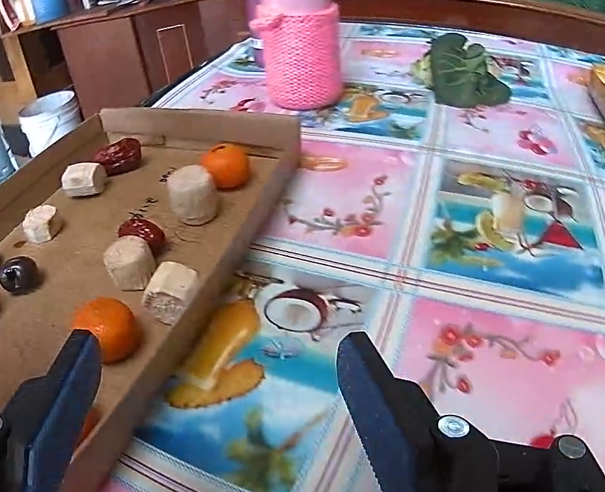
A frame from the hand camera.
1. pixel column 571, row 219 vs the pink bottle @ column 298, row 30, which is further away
The pink bottle @ column 298, row 30, it's more distant.
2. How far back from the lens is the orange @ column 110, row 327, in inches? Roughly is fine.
I'd say 8 in.
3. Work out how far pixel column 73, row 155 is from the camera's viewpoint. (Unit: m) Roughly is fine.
Pixel column 73, row 155 sits about 0.35 m away.
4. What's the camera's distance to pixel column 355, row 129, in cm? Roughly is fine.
Maybe 39 cm.
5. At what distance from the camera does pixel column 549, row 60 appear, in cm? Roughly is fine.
Estimated at 50 cm.
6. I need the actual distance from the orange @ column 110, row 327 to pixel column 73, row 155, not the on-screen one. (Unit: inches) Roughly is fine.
Somewhere around 9 in.
